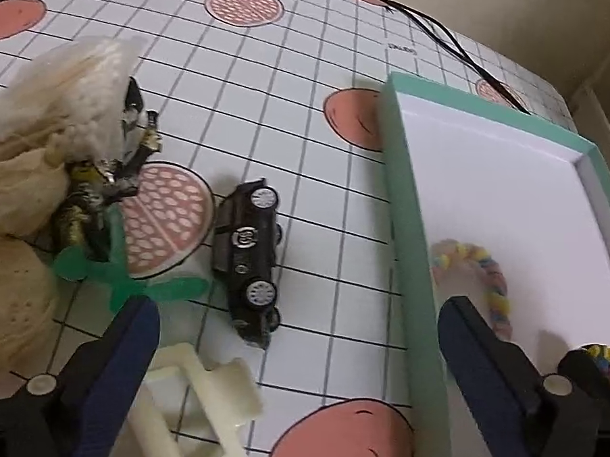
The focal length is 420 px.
**Question:** Before the grasp: does the toy car fit within a 0.06m grip aperture? (Y/N)
**Answer:** Y

**Question:** What's the range from the camera to the cream clip?
**Answer:** I'd say 0.145m.

**Question:** What distance is the tablecloth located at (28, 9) from the camera at?
**Answer:** Close to 0.251m.

**Question:** How long would a straight line from the cream clip located at (188, 420) to the toy car located at (249, 254) be?
**Answer:** I'd say 0.073m.

